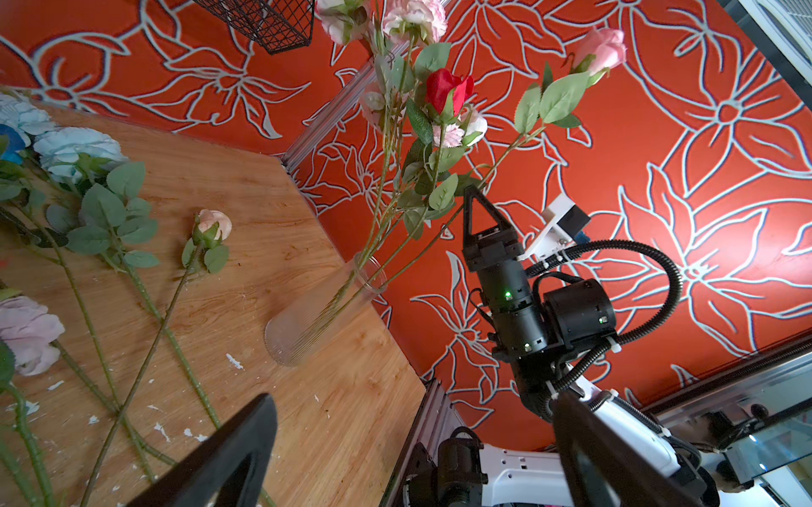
1. Tell me if the fingertips are on the left or right side of the red rose at (441, 81) as seen in the image. Answer in JSON.
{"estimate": "left"}
2. Relative to the thin green stem at (139, 377), is the gripper on the right or the left in this photo? Answer in JSON.
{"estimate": "right"}
3. If the thin green stem at (139, 377) were picked up and set down at the vase at (303, 328), which way would it have moved across the image: left or right? Answer in JSON.
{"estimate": "right"}
4. For the vase at (303, 328) to reach the red rose at (441, 81), which vertical direction in the image does it need to move? Answer in JSON.
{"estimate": "up"}
5. In this photo, would you say the thin green stem at (139, 377) is down or up from the red rose at (441, 81)? Answer in JSON.
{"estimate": "down"}
